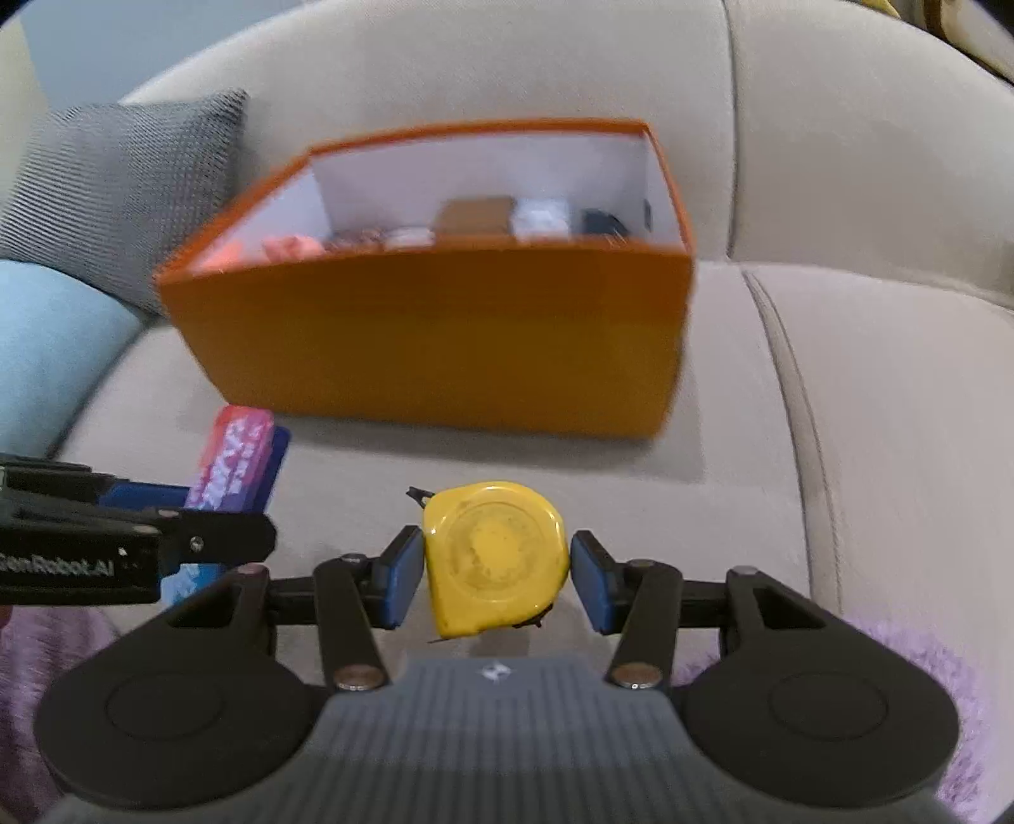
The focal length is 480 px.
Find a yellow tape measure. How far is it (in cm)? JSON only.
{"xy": [495, 558], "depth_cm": 13.0}
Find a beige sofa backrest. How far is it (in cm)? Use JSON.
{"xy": [507, 70], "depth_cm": 36.8}
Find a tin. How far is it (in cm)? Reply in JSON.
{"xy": [235, 473], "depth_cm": 20.5}
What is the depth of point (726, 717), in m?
0.046
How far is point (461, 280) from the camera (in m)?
0.200
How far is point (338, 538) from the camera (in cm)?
27.8
